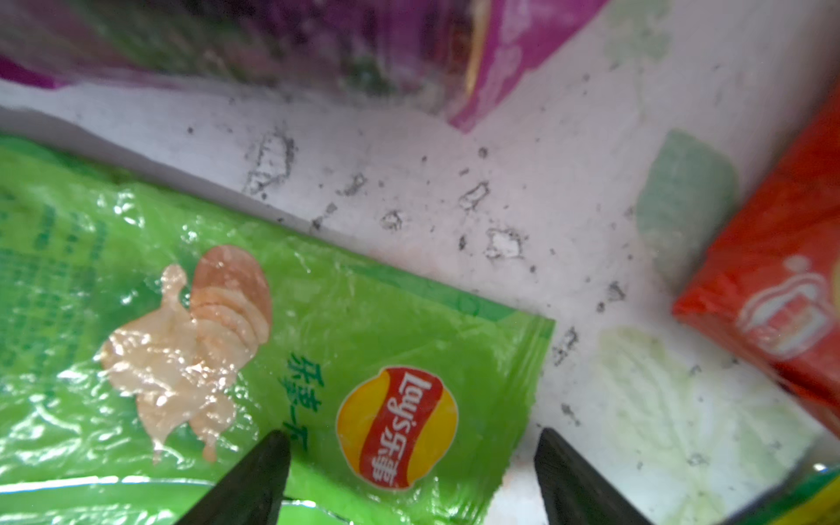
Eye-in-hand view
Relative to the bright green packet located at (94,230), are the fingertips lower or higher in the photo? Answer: lower
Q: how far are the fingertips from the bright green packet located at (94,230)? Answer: about 105 mm
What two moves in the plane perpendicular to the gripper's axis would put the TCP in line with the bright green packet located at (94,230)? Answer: left by 83 mm / up by 63 mm
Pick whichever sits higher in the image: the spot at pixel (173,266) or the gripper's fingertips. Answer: the spot at pixel (173,266)
